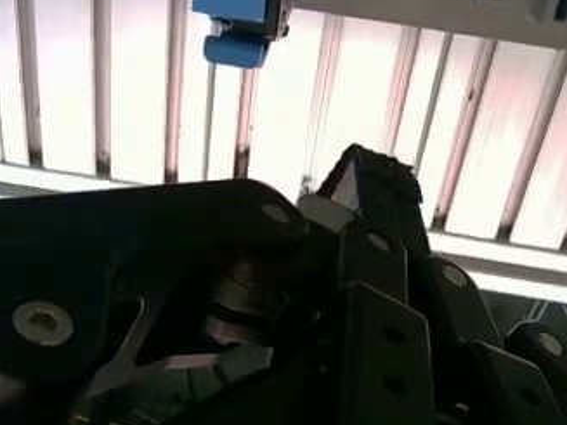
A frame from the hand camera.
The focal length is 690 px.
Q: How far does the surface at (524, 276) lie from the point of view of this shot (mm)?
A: 417 mm
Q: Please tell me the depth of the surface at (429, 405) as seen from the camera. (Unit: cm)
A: 8 cm
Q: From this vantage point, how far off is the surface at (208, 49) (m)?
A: 0.20 m
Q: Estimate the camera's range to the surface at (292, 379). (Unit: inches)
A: 3 in
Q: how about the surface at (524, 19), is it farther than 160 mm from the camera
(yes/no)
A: Yes
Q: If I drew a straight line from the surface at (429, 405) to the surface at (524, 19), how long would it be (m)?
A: 0.29 m
